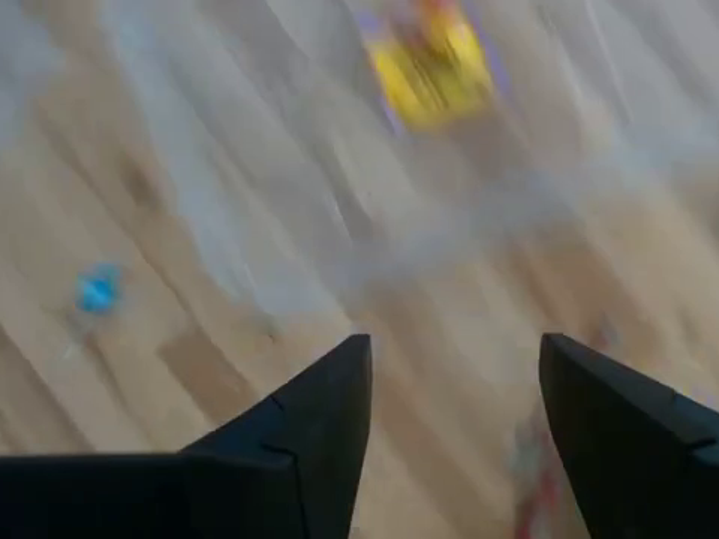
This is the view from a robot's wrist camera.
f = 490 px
camera-to-pixel (430, 437) distance	34.5 cm
depth to pixel (571, 169)	30.6 cm
est. distance pixel (427, 410) to pixel (430, 437)	2.0 cm
farther from viewpoint pixel (181, 399) vs pixel (516, 147)	pixel (181, 399)
nearest to cam (pixel (312, 415)|pixel (532, 375))	pixel (312, 415)
estimated depth of pixel (427, 410)	34.3 cm
distance between pixel (516, 147) and pixel (312, 415)	28.5 cm
